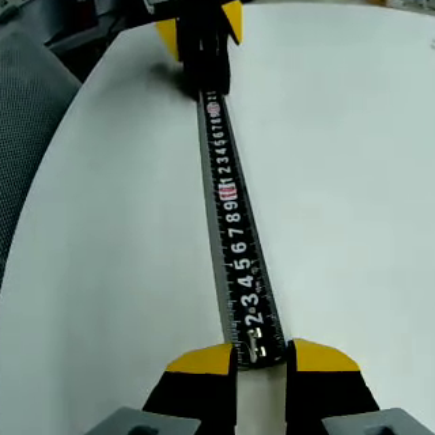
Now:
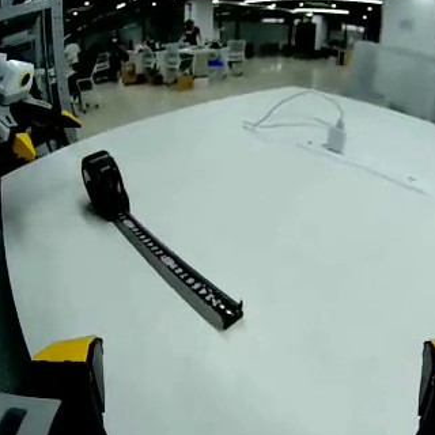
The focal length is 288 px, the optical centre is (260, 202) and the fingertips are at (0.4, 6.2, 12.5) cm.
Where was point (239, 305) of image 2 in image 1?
[281, 342]
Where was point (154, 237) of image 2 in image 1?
[233, 144]
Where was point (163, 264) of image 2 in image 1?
[215, 193]
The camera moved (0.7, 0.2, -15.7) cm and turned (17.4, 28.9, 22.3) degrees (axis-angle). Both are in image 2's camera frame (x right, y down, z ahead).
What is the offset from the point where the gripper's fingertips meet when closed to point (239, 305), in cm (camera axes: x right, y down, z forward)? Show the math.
In image 1: (281, 342)
Lens distortion: large, but it mostly cancels out here
Without the rotation = (281, 342) rotated by (-17.4, -28.9, -22.3) degrees = (209, 490)
Shift in y = 490 - 305 = 185 px
Pixels from centre = 490 - 202 = 288 px
Depth = (focal length * move down - pixels from centre * move ahead) / shift = (288 * 0.2 - 288 * (-15.7)) / 185 = (57.6 - (-4521.6)) / 185 = 4579.2 / 185 = 24.8 cm
Right of the camera ≈ -1.9 cm
Down from the camera ≈ 9.2 cm
From the fingertips = (right, down, depth) - fingertips = (-1.9, 9.2, 24.8) - (0.4, 6.2, 12.5) = (-2.3, 3.0, 12.3) cm
If I closed now, would that point be between the fingertips? no
